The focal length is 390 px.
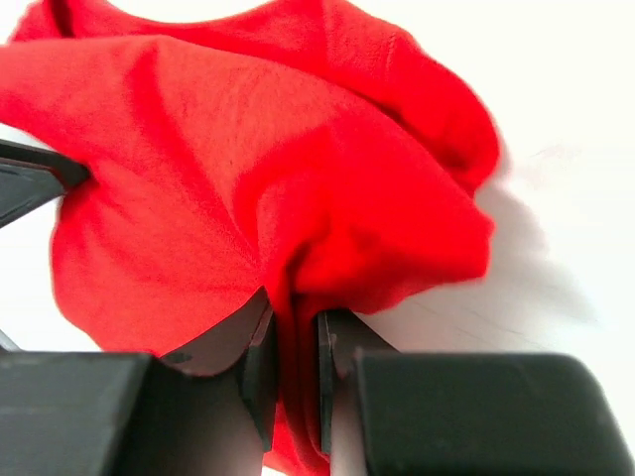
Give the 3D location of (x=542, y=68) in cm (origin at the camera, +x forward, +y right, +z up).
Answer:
(10.7, 6.2, 4.9)

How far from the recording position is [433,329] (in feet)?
0.516

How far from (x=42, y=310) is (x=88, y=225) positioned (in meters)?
0.220

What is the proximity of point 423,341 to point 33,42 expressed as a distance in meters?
0.222

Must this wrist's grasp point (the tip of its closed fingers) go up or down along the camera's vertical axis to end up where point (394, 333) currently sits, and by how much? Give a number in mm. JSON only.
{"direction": "down", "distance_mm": 22}

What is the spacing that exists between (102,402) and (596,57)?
0.129m

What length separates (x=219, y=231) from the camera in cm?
17.7

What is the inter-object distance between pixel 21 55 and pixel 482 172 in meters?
0.208

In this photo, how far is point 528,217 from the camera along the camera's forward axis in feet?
0.405

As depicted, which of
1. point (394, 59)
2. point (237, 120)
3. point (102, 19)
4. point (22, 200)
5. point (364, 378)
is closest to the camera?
point (364, 378)

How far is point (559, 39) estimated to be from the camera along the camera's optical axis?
0.337ft

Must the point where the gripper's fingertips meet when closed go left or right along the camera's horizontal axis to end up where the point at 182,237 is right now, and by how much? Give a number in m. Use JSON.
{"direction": "left", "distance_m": 0.060}

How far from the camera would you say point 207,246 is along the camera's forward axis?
18.3cm

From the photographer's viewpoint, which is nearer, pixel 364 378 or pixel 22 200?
pixel 364 378

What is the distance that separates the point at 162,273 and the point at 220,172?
0.075 meters

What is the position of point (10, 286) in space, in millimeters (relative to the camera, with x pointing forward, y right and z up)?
(395, -316, -43)

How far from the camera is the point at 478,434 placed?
0.101 feet

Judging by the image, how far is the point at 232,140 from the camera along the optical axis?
5.78 inches

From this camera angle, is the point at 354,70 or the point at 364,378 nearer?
the point at 364,378

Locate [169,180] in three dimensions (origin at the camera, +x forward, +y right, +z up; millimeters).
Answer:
(178, -68, 29)

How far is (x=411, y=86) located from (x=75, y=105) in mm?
150

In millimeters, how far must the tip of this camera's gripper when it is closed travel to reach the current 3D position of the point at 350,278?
31

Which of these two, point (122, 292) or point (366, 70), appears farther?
point (122, 292)

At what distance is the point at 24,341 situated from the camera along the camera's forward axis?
45.2 cm

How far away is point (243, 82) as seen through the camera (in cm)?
14.0

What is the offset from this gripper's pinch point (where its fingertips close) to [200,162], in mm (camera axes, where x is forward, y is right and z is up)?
(12, -42, 51)

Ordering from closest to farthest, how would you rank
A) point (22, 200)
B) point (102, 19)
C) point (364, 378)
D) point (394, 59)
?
point (364, 378), point (394, 59), point (102, 19), point (22, 200)
